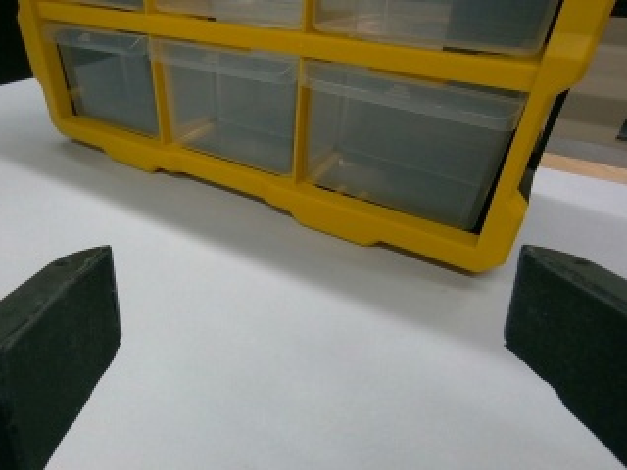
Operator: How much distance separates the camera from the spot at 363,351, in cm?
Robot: The camera is 20.6 centimeters from the spot at 363,351.
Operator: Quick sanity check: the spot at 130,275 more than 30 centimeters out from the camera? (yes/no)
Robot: no
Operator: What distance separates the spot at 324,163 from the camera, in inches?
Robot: Maybe 11.1 inches.
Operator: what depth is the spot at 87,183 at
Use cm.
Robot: About 32.4 centimeters from the camera.
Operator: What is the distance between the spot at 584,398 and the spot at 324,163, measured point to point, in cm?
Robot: Straight line: 21.8 centimeters.
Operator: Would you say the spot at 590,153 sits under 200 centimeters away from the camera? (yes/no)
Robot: yes
